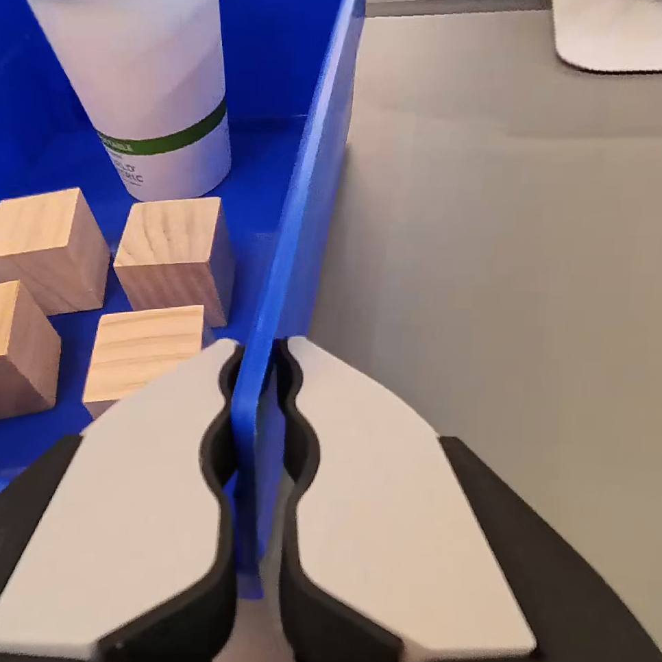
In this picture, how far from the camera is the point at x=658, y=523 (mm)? Around 185 mm
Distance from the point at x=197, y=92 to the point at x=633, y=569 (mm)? Around 253 mm
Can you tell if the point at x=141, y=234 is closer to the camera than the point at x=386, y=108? Yes
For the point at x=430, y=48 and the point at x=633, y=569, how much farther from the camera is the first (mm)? Around 235 mm
